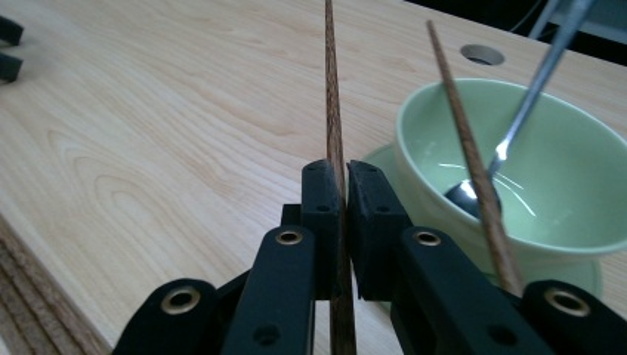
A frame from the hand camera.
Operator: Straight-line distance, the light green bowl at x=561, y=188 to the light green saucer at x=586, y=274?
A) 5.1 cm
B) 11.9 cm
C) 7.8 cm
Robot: A)
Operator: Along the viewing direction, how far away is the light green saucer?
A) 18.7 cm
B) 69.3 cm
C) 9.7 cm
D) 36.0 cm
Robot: A)
